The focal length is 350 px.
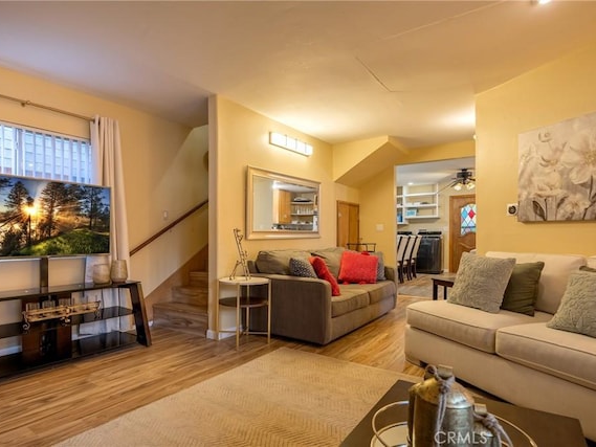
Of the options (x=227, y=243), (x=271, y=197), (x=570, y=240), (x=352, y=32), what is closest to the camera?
(x=352, y=32)

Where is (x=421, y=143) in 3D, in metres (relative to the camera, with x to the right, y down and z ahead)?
(2.08, -1.34, 5.89)

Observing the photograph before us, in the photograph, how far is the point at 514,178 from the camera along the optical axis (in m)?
3.43

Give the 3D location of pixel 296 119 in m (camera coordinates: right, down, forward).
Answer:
(-0.02, -1.38, 4.60)

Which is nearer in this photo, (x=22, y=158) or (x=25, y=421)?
(x=25, y=421)

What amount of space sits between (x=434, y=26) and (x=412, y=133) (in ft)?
9.45

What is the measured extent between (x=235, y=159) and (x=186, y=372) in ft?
7.56

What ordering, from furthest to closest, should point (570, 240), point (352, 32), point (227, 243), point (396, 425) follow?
point (227, 243) > point (570, 240) > point (352, 32) > point (396, 425)

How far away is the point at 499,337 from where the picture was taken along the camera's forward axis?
228 cm

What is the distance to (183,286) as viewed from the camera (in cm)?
460

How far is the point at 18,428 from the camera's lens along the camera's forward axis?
191cm

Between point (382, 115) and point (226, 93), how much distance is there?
1999 millimetres

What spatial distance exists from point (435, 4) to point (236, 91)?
6.73 ft

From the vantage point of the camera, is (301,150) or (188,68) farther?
(301,150)

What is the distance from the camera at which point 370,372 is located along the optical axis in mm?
2756

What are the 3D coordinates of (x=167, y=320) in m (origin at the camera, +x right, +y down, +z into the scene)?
(-1.57, 1.16, 4.07)

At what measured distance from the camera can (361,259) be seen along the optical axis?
475 centimetres

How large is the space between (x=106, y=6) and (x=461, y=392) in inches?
109

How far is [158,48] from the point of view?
2693 mm

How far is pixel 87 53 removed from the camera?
274 cm

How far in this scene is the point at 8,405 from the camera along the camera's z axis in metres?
2.16

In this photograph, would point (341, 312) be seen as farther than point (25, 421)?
Yes

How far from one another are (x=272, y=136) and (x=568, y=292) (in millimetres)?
3419
